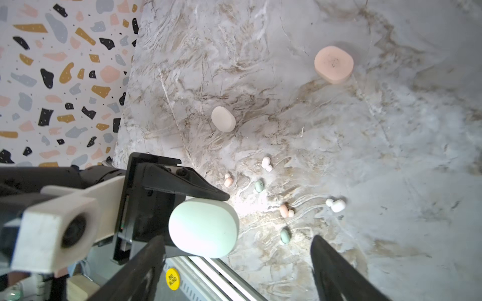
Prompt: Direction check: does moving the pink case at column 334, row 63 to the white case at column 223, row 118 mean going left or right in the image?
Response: Left

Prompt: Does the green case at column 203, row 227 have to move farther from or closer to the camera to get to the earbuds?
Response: Farther

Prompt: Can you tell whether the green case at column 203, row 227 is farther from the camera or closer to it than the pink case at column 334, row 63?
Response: Closer

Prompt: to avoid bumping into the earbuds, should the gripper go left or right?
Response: Left

